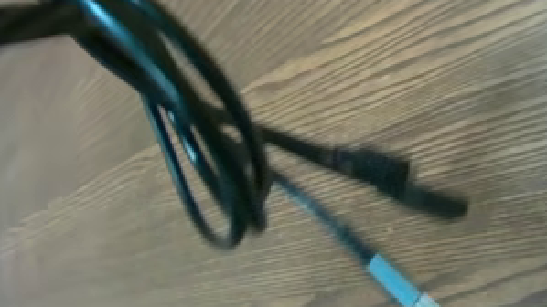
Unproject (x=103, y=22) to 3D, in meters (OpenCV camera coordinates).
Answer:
(-0.032, -0.025, 0.121)

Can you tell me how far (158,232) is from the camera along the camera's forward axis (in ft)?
1.893

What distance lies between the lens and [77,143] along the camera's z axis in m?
0.736

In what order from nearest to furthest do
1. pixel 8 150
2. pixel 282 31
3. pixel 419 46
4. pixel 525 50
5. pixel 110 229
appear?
pixel 525 50
pixel 419 46
pixel 282 31
pixel 110 229
pixel 8 150

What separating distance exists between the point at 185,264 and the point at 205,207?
0.060m

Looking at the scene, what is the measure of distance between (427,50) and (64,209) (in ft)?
1.839

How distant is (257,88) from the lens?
459 millimetres

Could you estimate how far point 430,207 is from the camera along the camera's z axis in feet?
1.073

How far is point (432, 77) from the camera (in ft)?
1.075

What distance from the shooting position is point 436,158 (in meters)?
0.324

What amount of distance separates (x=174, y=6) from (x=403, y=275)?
0.344m

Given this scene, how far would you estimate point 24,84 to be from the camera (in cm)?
89.4

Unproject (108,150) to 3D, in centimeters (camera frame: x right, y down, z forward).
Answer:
(-17.1, -0.3, 66.6)

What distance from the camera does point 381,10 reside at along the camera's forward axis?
36.0cm

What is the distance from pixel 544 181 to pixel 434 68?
0.301 feet

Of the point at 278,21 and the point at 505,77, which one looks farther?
the point at 278,21

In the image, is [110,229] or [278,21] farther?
[110,229]

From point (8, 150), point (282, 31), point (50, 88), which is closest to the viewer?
point (282, 31)

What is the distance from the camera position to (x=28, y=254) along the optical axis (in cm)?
86.9

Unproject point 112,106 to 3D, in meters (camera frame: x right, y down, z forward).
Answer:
(-0.167, -0.050, 0.664)

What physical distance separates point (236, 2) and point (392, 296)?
0.872 ft

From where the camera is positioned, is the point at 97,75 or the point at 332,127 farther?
the point at 97,75

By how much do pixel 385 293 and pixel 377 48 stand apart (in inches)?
5.89
